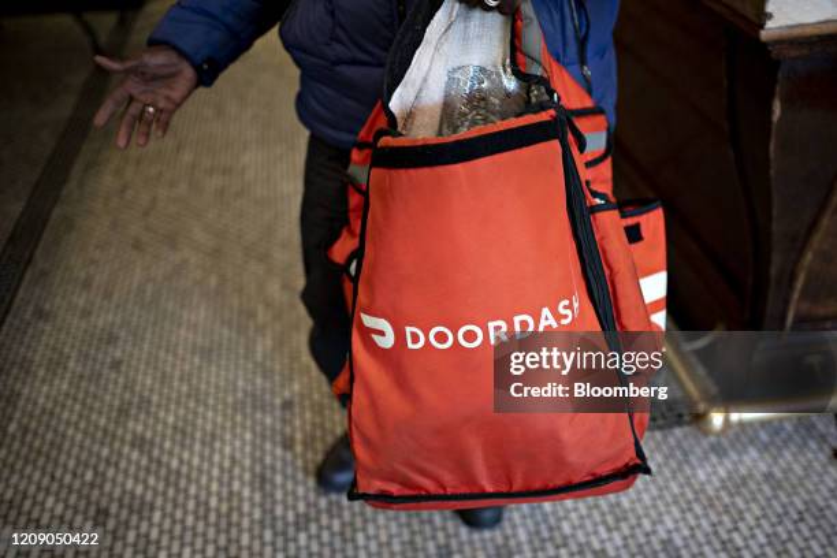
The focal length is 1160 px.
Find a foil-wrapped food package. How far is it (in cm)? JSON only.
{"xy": [480, 97], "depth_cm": 162.3}
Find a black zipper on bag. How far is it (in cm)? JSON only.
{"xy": [591, 255], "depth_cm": 160.9}
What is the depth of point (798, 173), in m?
1.968
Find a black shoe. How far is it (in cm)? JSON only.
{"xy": [337, 467], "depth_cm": 221.8}
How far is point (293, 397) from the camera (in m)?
2.487
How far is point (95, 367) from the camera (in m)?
2.613
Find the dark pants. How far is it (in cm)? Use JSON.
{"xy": [313, 253], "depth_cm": 202.5}
